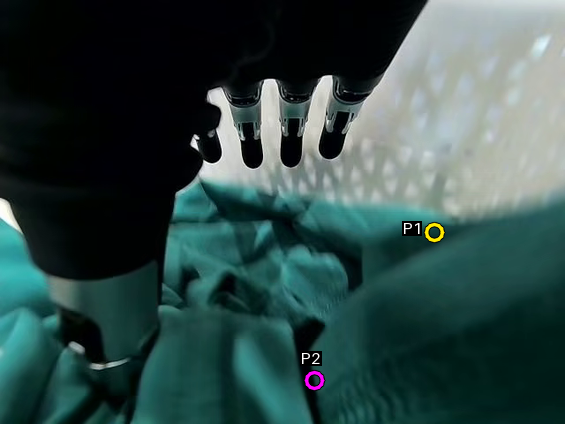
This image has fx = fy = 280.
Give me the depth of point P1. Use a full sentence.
From where the picture was taken, point P1 is about 8.2 cm away.

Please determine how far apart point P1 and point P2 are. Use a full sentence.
Measured point to point, point P1 and point P2 are 5.5 cm apart.

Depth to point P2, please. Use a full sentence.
The z-distance from the camera to point P2 is 8.0 cm.

